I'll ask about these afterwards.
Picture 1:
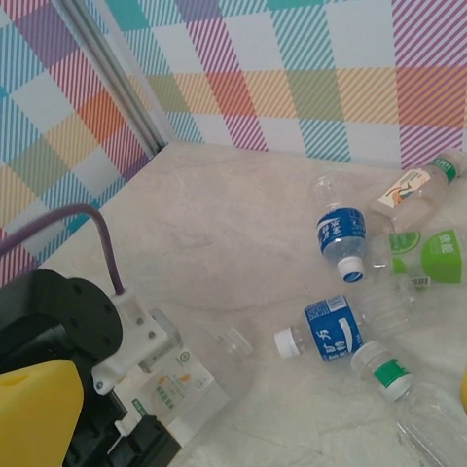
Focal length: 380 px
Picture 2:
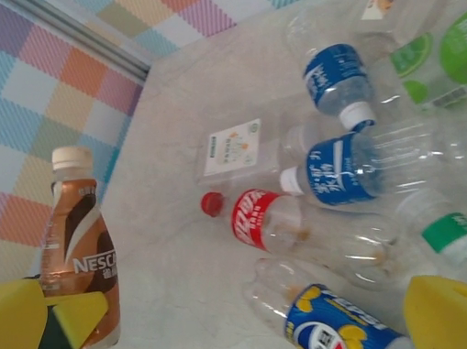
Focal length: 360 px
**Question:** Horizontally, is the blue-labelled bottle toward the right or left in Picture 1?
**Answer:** right

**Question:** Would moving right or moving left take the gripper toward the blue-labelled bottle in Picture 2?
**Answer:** right

